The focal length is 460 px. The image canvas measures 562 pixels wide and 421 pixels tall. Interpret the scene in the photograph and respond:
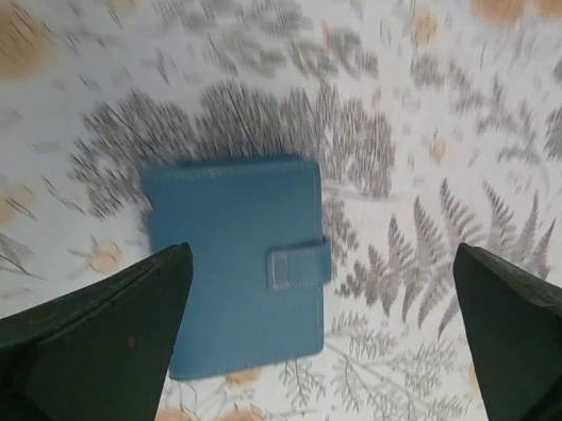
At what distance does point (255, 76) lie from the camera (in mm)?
214

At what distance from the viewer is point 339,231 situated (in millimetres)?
246

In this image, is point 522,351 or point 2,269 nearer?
point 522,351

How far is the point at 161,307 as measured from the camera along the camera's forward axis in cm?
12.7

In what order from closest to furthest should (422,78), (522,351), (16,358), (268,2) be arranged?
1. (16,358)
2. (522,351)
3. (268,2)
4. (422,78)

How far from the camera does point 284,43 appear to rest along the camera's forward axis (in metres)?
0.213

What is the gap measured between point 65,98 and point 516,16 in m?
0.234

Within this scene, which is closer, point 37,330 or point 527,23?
point 37,330

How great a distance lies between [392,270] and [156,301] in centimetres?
16.8

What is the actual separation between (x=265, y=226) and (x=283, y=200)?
0.015 meters

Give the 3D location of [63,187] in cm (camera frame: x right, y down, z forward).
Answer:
(-9.2, -1.0, 20.6)

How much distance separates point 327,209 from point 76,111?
0.124 m

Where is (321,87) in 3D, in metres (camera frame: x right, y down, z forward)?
(0.021, -0.061, 0.223)

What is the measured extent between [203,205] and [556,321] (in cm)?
15.0

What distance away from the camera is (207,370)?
22.6cm

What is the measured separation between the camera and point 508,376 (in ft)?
0.334

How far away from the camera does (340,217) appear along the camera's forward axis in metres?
0.243

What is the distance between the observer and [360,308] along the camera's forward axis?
26.2 centimetres

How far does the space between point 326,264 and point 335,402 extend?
0.103m

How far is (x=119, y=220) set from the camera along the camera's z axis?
0.216m

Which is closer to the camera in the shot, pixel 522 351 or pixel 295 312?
pixel 522 351

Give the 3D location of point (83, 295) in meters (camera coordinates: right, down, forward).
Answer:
(-0.042, 0.018, 0.103)

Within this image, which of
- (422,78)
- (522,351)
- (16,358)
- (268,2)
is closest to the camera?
(16,358)
